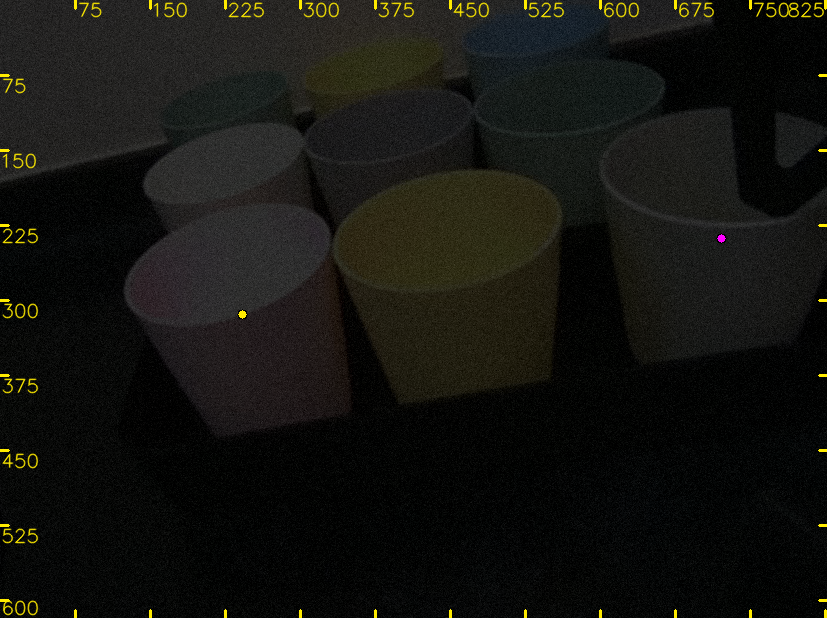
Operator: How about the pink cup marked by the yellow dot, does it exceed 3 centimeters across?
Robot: yes
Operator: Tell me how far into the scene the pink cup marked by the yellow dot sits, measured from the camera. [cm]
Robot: 24.2
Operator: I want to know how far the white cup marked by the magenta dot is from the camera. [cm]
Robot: 23.4
